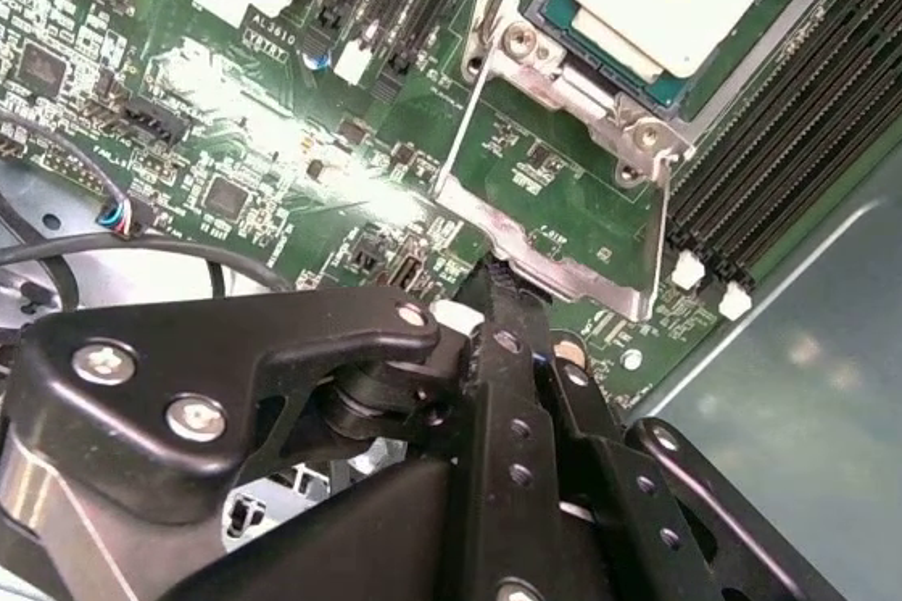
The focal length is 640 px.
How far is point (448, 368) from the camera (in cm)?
12.1
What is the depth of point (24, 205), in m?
0.211
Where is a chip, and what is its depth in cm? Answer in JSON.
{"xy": [42, 71], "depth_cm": 17.8}
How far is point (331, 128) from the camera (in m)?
0.187
